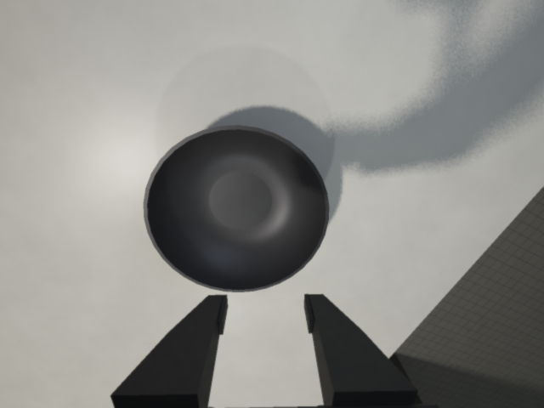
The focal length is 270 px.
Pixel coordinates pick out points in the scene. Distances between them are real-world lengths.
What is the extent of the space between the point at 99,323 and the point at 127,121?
9.45 inches

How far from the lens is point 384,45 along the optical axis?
219mm

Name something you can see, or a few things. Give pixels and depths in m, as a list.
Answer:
- bowl (235, 208): 0.262 m

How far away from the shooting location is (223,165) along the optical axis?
0.800 ft

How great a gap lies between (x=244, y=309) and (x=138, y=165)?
0.200 metres

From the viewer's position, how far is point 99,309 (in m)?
0.304

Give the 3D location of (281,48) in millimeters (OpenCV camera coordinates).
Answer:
(8, -125, 215)

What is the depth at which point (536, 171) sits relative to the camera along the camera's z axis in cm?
27.3

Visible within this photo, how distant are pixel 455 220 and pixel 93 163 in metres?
0.369

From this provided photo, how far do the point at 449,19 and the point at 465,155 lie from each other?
12.1 centimetres

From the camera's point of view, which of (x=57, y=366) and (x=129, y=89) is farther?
(x=57, y=366)

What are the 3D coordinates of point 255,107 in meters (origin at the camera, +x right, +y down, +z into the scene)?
(-0.014, -0.084, 0.231)

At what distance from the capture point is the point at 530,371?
1476 millimetres

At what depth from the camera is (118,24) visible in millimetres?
201

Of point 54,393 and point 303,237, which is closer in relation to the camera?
point 303,237

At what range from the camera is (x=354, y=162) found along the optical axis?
10.09 inches

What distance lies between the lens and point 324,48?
0.217m

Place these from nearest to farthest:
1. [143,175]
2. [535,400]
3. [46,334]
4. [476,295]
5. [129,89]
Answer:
1. [129,89]
2. [143,175]
3. [46,334]
4. [476,295]
5. [535,400]
